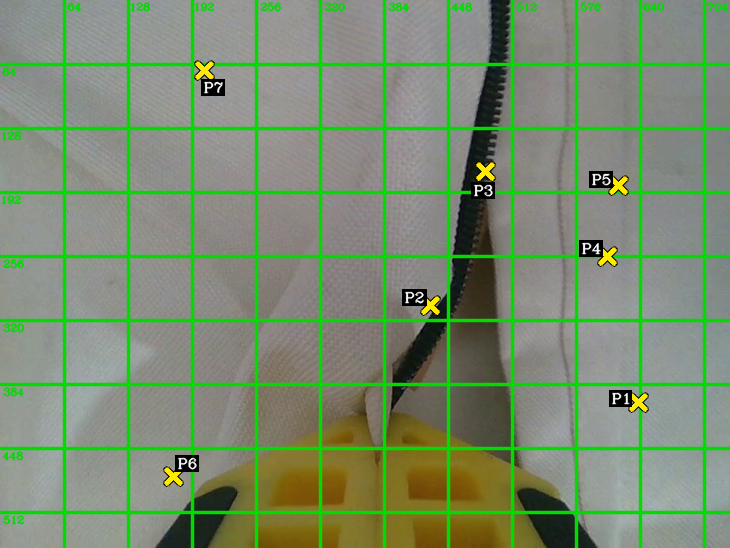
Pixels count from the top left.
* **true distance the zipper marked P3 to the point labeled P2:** 3.5 centimeters
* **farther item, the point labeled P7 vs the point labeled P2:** the point labeled P7
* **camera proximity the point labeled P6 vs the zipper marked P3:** the zipper marked P3
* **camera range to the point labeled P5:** 11.3 centimeters
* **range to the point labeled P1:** 11.2 centimeters
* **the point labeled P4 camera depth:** 11.2 centimeters
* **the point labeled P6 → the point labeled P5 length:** 14.3 centimeters
